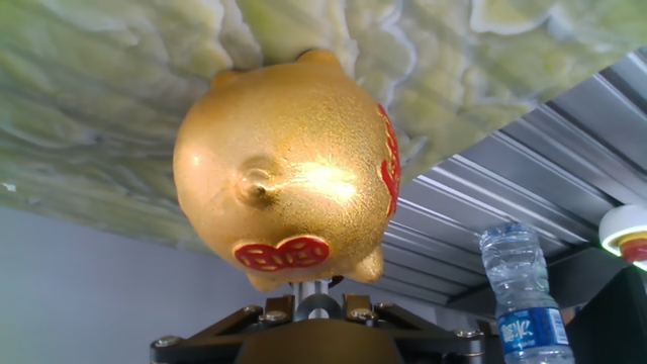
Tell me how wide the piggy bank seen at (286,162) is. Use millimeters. 124 mm.
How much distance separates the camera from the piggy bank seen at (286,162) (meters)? 0.213 m.
